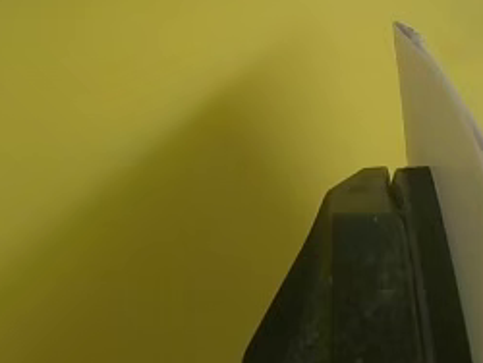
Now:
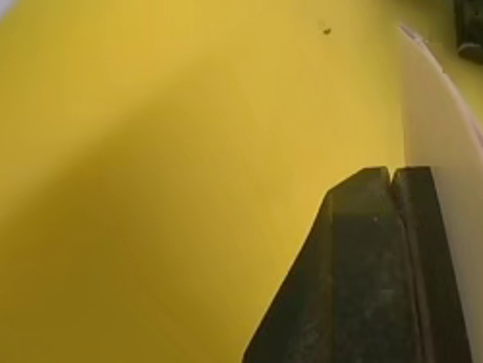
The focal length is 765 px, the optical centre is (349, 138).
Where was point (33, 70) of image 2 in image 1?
out of view
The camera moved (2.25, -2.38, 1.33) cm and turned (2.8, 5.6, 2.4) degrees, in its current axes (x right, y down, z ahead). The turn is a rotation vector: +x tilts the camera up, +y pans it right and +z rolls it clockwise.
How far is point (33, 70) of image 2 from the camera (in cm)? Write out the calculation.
Same point in image 1: out of view, so can't triangulate
Estimated depth ~ 13.2 cm
